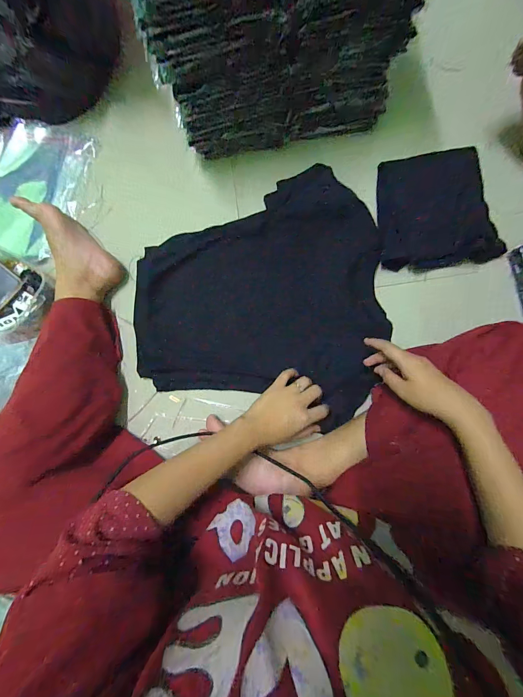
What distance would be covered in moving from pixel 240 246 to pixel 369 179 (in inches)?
9.93

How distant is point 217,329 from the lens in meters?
0.566

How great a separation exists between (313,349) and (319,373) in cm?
4.5

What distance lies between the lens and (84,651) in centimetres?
19.7

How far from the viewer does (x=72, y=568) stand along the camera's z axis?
248 millimetres

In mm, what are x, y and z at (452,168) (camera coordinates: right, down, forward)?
(330, -311, 530)

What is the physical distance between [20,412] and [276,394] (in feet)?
1.132

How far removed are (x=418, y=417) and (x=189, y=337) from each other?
38.7cm

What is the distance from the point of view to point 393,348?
391mm

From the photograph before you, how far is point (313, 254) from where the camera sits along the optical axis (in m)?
0.543

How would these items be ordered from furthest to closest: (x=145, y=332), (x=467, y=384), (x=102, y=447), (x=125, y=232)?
(x=125, y=232), (x=145, y=332), (x=102, y=447), (x=467, y=384)

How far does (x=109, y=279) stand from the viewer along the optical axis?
541 mm

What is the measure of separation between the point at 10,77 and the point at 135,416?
2.066 feet

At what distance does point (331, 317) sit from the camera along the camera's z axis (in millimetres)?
535

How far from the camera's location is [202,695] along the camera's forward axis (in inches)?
7.02

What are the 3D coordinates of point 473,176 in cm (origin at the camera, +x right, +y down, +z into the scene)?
(36.2, -29.5, 52.3)

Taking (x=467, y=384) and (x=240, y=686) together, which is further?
(x=467, y=384)

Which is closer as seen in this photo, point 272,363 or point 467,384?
point 467,384

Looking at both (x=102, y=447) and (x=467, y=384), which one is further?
(x=102, y=447)

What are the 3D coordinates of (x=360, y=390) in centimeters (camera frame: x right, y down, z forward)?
(16.5, 7.1, 51.1)

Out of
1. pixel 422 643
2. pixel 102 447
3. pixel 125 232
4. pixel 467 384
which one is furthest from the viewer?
pixel 125 232

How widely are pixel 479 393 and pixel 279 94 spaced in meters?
0.524

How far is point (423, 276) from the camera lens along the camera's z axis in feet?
1.706
